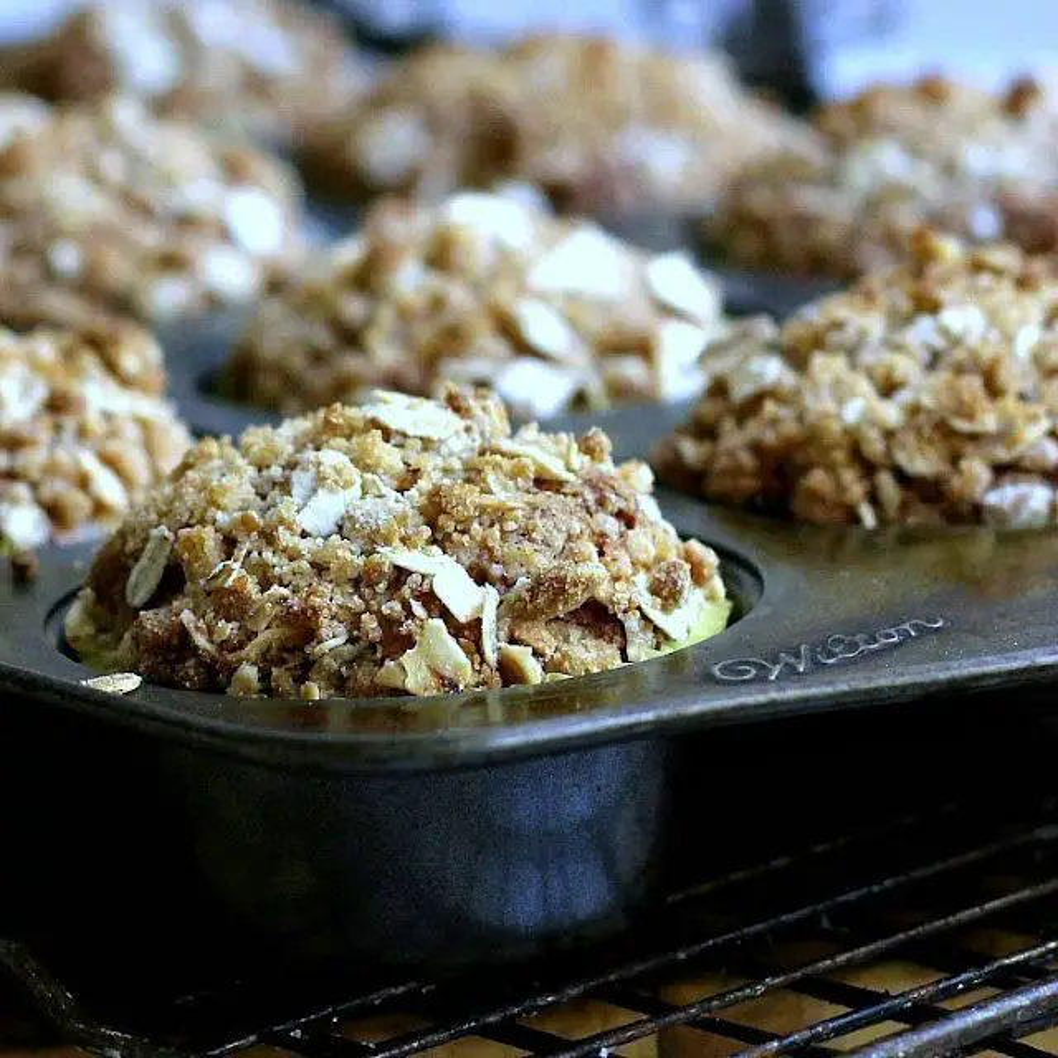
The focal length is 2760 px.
> How far does the embossed wilton text at (824, 652) sit from the oatmeal muffin at (394, 561)?
Close to 4.6cm.
> How far does the spot at pixel (893, 754) sit from the spot at pixel (518, 471)?
Close to 6.2cm.
> How far does the spot at pixel (298, 496) sit from the spot at pixel (567, 829)?
Close to 4.8cm.
> Estimate the camera's range to the oatmeal muffin at (394, 561).
Its depth is about 29.1cm.
